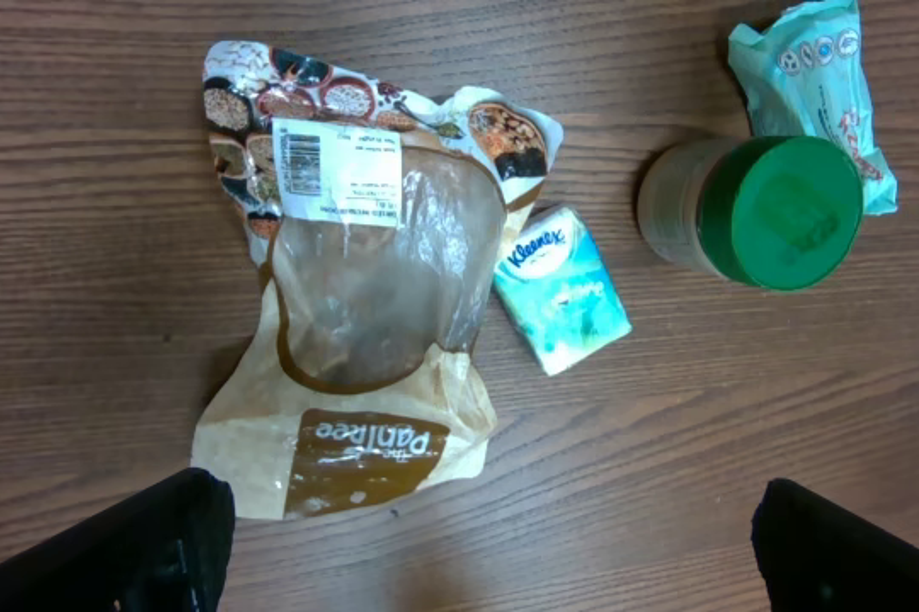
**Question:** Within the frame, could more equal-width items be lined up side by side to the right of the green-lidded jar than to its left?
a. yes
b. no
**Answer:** b. no

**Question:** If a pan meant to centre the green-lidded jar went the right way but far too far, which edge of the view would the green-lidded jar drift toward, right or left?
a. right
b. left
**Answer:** b. left

